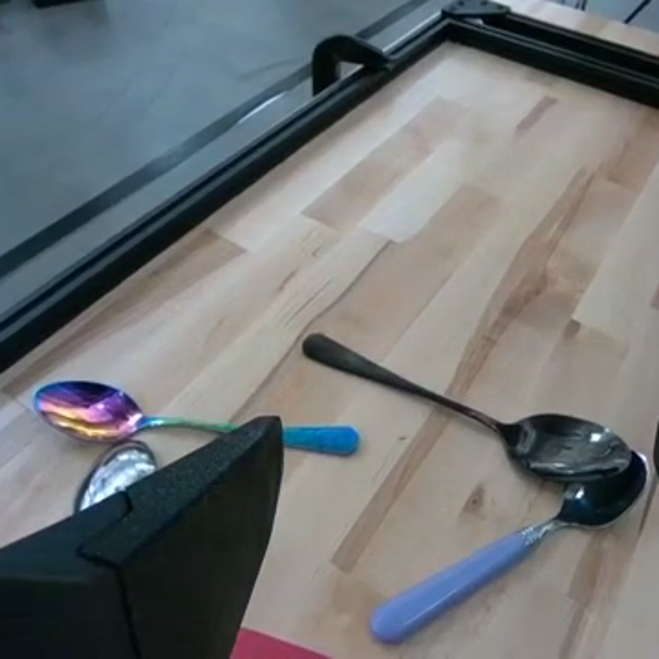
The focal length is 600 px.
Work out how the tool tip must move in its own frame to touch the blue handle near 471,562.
Right 1.6 cm, down 14.8 cm, forward 13.8 cm.

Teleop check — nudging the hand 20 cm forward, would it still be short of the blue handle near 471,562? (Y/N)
N.

